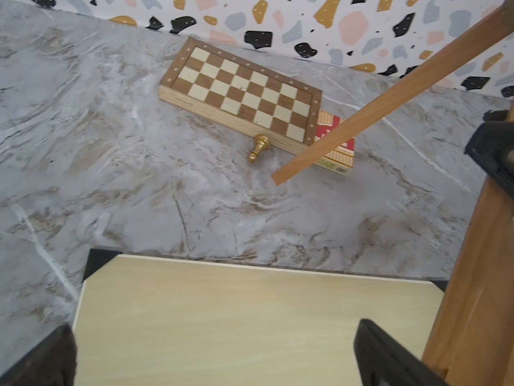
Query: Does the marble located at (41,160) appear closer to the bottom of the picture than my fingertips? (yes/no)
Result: No
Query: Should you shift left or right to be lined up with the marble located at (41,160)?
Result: left
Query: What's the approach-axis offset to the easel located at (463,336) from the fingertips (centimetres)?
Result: 3.6
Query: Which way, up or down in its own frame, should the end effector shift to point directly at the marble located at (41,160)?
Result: down
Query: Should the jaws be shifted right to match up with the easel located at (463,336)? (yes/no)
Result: Yes
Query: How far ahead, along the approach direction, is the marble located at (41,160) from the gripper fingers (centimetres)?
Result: 24.8
